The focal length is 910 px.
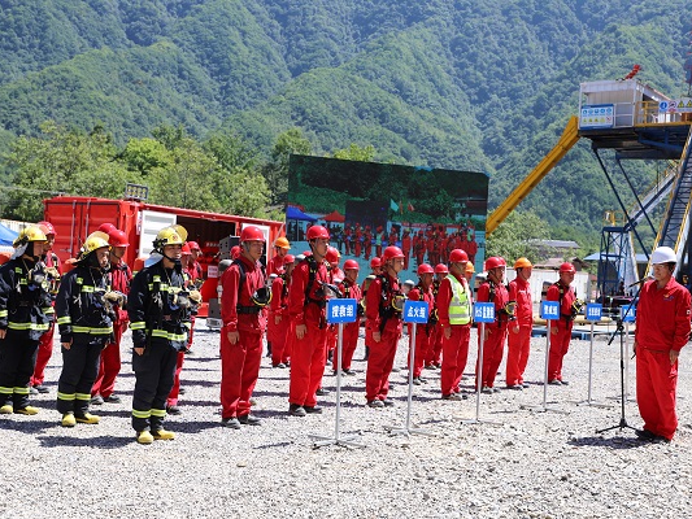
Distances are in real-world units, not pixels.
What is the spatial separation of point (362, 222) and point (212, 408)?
795 inches

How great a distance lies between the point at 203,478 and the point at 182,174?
5341 centimetres

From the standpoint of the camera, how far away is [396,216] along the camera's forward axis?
32.3m

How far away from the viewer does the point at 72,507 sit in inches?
262

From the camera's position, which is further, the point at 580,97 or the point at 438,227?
the point at 580,97

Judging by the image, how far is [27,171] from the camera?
60047 mm

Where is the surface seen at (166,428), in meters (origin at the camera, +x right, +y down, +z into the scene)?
(-1.98, 1.88, 10.03)

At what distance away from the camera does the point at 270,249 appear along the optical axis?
2753cm

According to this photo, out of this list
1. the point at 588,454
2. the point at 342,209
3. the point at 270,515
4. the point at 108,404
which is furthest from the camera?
the point at 342,209

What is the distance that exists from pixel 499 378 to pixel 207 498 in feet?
34.9

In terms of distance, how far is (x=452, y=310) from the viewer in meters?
13.4

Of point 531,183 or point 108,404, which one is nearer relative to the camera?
point 108,404

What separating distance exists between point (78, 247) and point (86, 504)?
52.9 ft

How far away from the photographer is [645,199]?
45198mm

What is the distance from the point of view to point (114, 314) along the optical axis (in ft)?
33.6

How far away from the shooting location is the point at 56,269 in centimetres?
1165

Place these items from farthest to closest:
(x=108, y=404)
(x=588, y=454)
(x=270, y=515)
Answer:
(x=108, y=404)
(x=588, y=454)
(x=270, y=515)

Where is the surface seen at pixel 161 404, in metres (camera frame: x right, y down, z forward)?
(-1.89, 1.48, 9.28)

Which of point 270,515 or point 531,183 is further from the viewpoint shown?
point 531,183

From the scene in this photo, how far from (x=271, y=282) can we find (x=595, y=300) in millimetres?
27208

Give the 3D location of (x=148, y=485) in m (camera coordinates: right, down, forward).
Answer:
(-1.61, 1.84, 7.38)

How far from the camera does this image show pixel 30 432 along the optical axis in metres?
9.32

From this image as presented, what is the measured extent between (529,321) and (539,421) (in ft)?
13.1
